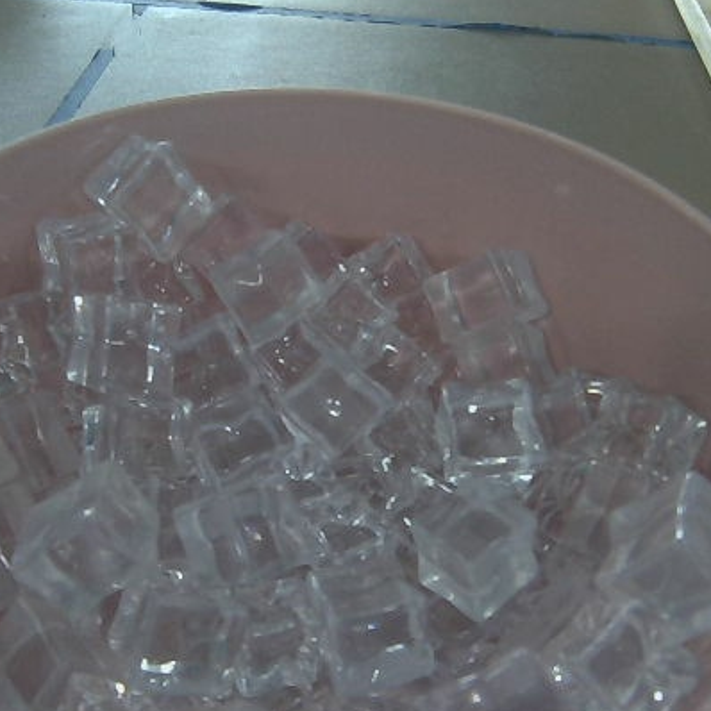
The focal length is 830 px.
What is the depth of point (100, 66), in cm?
45.6
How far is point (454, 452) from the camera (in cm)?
20.7
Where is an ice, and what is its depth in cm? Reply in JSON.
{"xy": [145, 188], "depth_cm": 22.6}
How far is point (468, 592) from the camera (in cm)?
18.5
